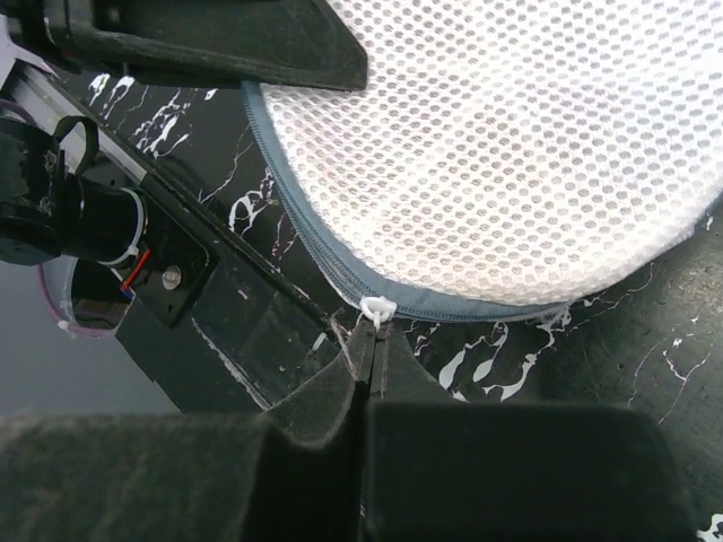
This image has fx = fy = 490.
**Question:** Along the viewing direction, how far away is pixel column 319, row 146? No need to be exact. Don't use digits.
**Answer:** sixteen centimetres

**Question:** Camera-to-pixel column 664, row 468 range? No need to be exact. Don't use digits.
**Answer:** three centimetres

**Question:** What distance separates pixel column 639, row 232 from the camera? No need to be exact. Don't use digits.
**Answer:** fourteen centimetres

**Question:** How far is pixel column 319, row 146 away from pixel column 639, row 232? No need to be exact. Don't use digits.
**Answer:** ten centimetres

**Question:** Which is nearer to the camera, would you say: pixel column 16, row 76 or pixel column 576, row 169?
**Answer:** pixel column 576, row 169

